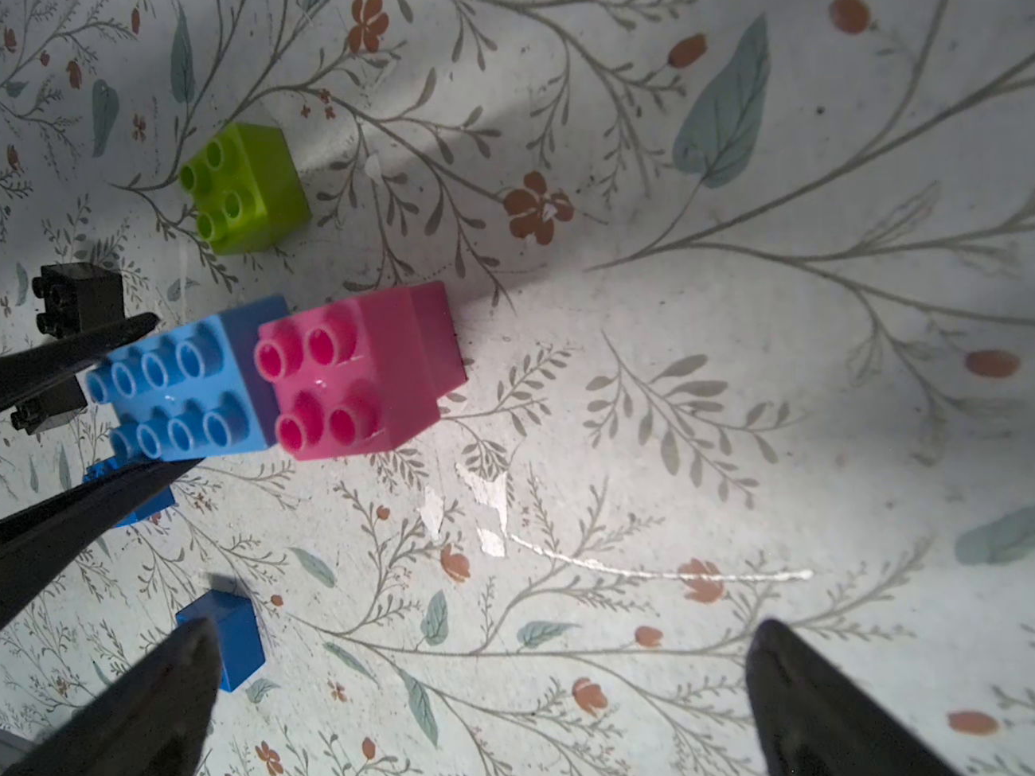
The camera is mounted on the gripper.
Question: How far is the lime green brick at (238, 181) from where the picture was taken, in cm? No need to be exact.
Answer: Close to 17 centimetres.

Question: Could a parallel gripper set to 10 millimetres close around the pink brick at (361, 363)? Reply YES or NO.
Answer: NO

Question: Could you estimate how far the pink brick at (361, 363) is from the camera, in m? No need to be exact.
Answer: Its depth is about 0.12 metres.

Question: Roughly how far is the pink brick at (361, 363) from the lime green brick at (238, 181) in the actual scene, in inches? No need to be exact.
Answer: About 4 inches apart.

